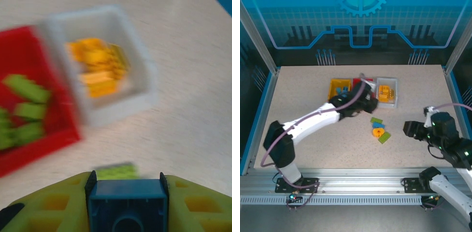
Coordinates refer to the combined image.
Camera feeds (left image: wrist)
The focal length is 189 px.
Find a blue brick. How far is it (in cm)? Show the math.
Pixel: (127, 212)
Edges: (88, 205), (167, 205)
Span in pixels = 167 - 88 = 79 px
Real span ≈ 2.7 cm
Distance from the camera = focal length × real span / span in pixels = 189 × 2.7 / 79 = 6.5 cm
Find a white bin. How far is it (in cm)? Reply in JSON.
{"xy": [116, 109], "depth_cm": 28.5}
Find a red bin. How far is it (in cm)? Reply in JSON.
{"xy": [34, 152], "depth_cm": 24.5}
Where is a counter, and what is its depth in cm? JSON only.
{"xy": [203, 121], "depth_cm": 35.5}
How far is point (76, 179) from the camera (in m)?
0.08
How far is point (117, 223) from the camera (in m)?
0.07
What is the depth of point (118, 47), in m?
0.34
